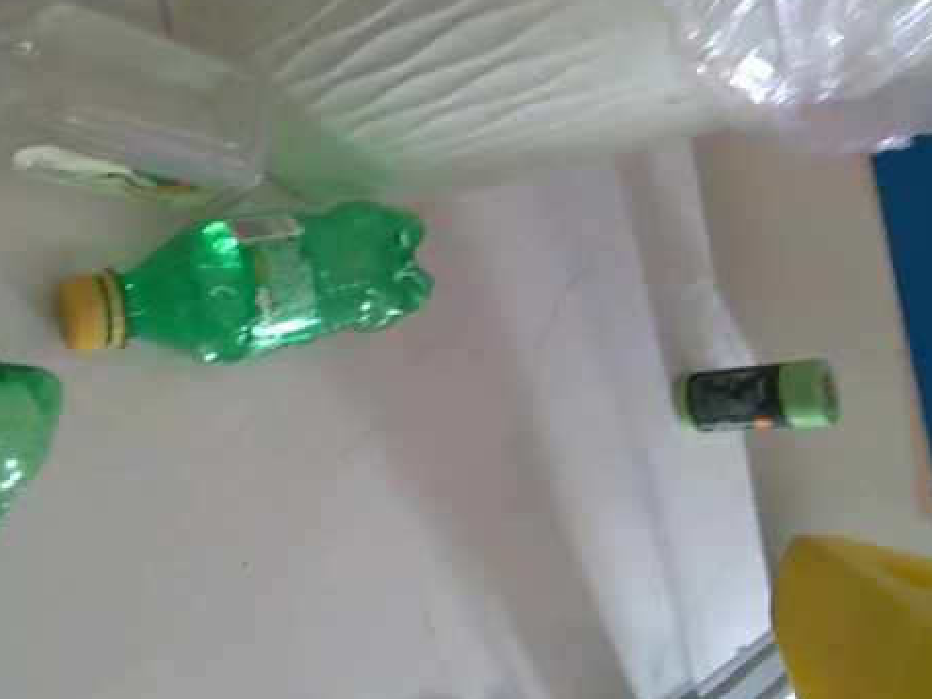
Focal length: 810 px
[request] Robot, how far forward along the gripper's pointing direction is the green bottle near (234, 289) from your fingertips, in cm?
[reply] 21.1 centimeters from the fingertips.
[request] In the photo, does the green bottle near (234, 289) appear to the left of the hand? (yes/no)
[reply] yes
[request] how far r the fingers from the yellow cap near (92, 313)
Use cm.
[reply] approx 22.8 centimeters
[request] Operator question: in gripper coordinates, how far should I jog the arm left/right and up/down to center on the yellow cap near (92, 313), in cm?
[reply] To center the yellow cap near (92, 313) on the tool axis, the gripper moves 10.0 centimeters left and 6.7 centimeters down.
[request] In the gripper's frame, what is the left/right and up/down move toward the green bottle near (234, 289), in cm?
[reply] It's 5.0 centimeters left and 6.6 centimeters down in the gripper's frame.
